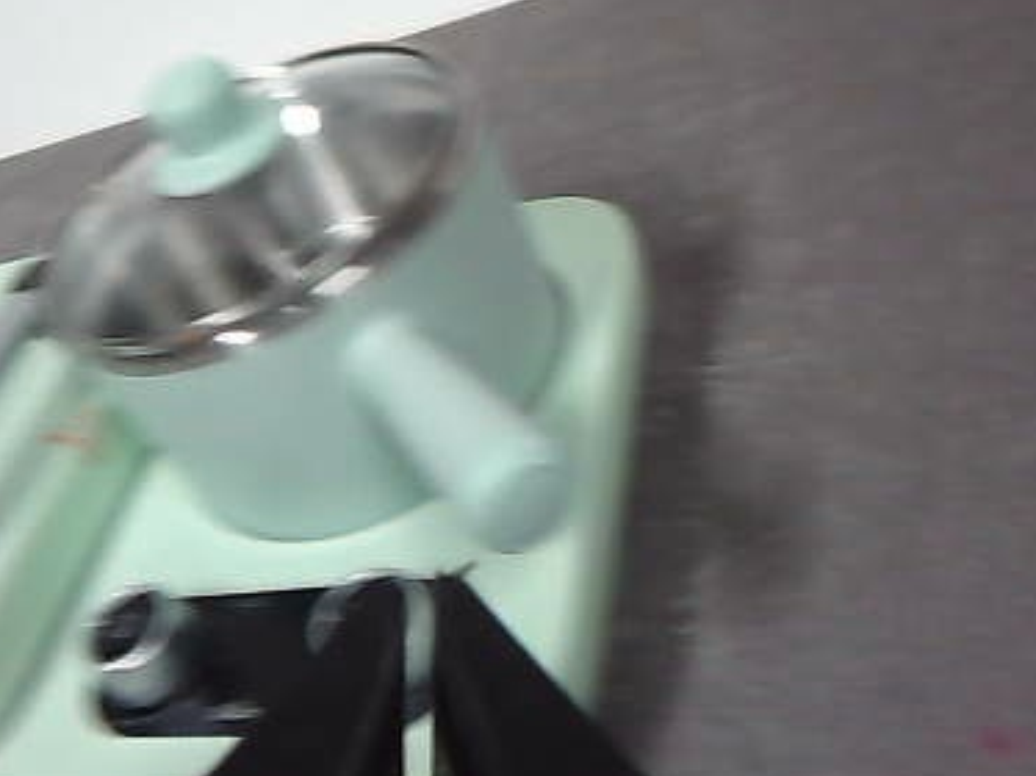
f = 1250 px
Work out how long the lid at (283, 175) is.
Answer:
I'd say 149mm.
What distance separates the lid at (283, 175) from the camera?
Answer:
It's roughly 413mm from the lens.
